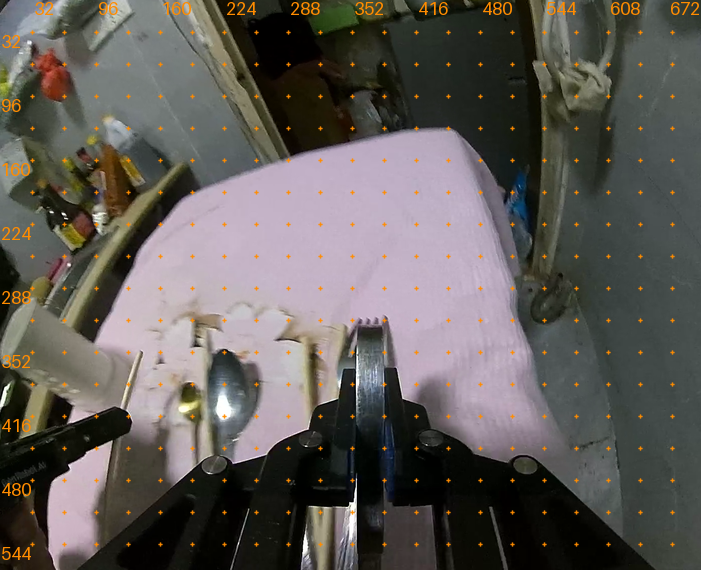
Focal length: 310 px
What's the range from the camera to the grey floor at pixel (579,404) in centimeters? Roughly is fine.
66 centimetres
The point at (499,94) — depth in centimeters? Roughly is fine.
81 centimetres
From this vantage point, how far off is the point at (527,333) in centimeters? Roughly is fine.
87 centimetres
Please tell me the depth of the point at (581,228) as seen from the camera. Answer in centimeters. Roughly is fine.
73 centimetres
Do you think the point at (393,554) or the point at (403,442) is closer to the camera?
the point at (403,442)
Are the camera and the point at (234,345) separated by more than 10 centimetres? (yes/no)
yes
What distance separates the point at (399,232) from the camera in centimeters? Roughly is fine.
25 centimetres
